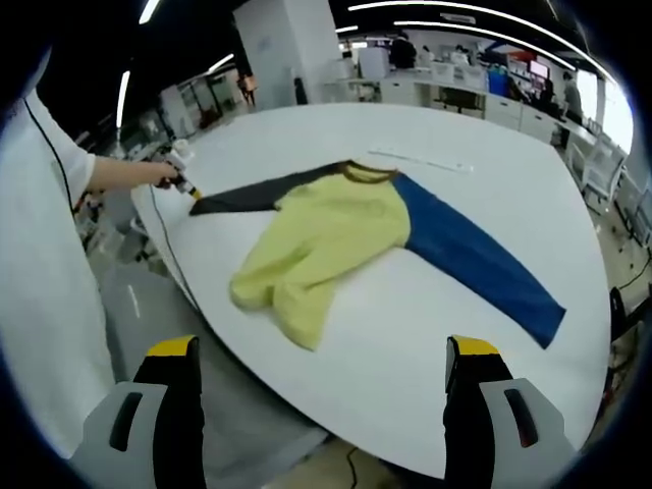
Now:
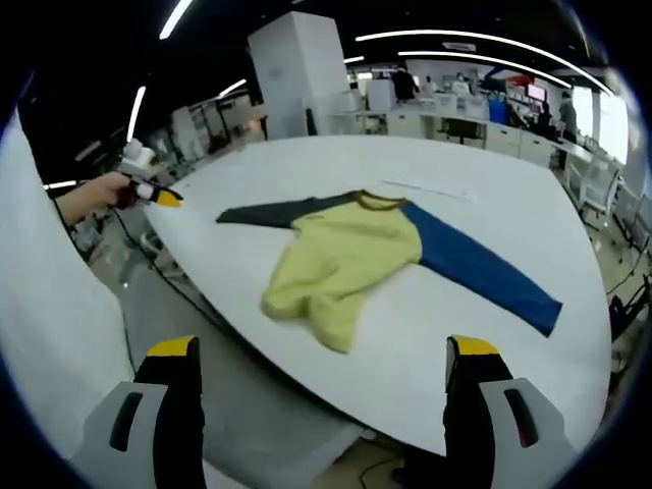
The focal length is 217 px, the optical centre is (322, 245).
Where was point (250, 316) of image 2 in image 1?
[221, 306]
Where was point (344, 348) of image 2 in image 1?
[310, 345]
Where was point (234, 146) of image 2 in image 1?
[225, 119]
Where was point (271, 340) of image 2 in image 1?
[240, 333]
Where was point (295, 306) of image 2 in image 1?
[261, 296]
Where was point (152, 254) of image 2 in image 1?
[143, 238]
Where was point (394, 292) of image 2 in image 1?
[373, 281]
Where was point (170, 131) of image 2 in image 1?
[160, 111]
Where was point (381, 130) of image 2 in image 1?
[376, 98]
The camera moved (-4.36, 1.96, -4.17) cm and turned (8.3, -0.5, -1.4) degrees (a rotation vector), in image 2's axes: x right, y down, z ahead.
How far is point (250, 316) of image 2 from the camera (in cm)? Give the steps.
Match in image 1: (221, 306)
Lens distortion: too large to triangulate
Estimated depth ≈ 35.1 cm
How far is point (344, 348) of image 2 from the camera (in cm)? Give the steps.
Match in image 1: (310, 345)
Lens distortion: too large to triangulate
Estimated depth ≈ 27.6 cm
